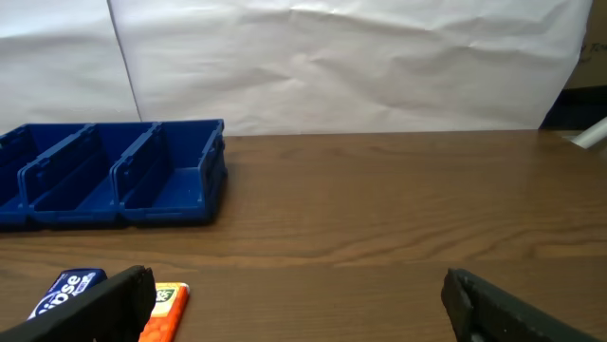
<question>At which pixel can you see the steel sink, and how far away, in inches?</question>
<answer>This image doesn't seem to have a steel sink in it.</answer>
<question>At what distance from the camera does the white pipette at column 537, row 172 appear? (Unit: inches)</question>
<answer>I'd need a view that shows the white pipette, and this one doesn't.</answer>
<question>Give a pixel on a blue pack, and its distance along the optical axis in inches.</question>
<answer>column 66, row 286, 10.3 inches</answer>
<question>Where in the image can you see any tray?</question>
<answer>column 115, row 171</answer>
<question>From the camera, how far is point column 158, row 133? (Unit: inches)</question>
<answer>17.1 inches</answer>
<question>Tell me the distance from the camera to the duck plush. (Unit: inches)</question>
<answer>The camera can't see the duck plush from here.</answer>
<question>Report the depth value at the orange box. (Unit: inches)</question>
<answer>10.6 inches</answer>
